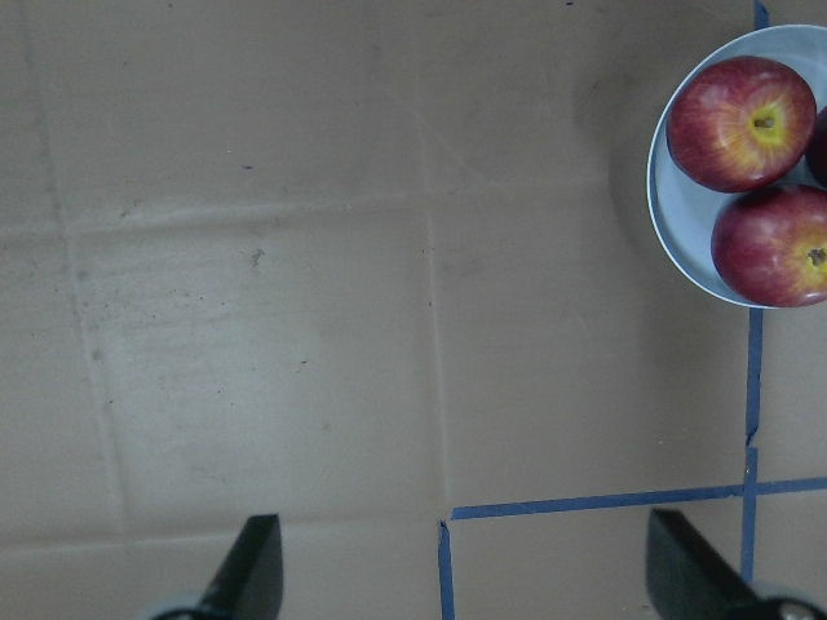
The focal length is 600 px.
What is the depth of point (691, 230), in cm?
41.0
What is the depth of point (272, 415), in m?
0.44
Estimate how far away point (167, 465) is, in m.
0.45
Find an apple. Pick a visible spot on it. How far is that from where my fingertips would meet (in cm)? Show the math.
Where the fingertips would meet: pixel (460, 527), depth ≈ 16.0 cm
Apple: pixel (742, 122), depth ≈ 33.7 cm
Forward = object depth − fingertip depth = 33.7 − 16.0 = 17.7 cm
Right of the fingertips ≈ 17.2 cm
Down from the fingertips ≈ -16.5 cm
Straight-line distance = √(forward² + right² + down²) = √(17.7² + 17.2² + (-16.5)²) = 29.7 cm
